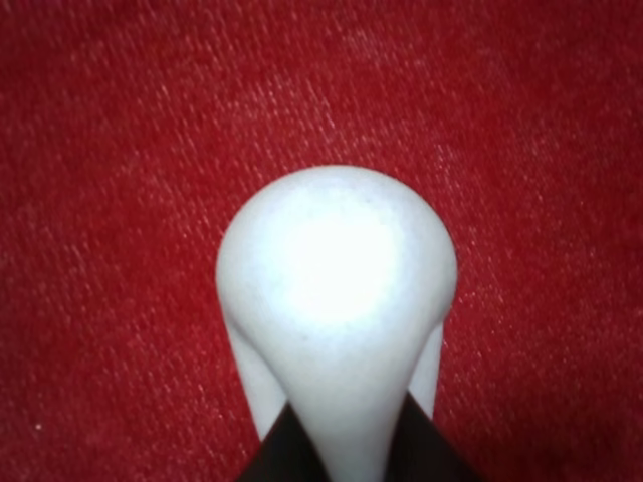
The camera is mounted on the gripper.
How far is the spot at pixel 70,402 from me, looking through this camera? (Unit: centimeters) A rough figure will do. Return JSON.
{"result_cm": 15}
Checking: how far is the spot at pixel 449,434 from my camera right now? (Unit: centimeters) A rough figure will do. Return JSON.
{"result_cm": 15}
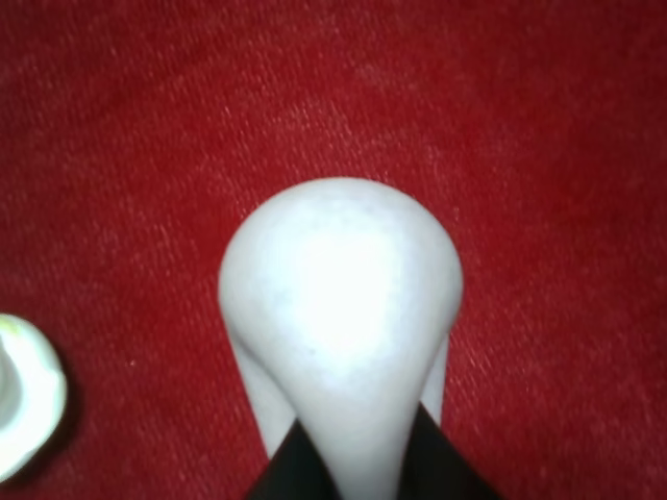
How far is the spot at pixel 88,265 from me, looking through this camera? (Unit: centimeters) A rough figure will do. Return JSON.
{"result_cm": 21}
Checking: how far is the spot at pixel 199,243 from my camera right now? (Unit: centimeters) A rough figure will do. Return JSON.
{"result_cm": 21}
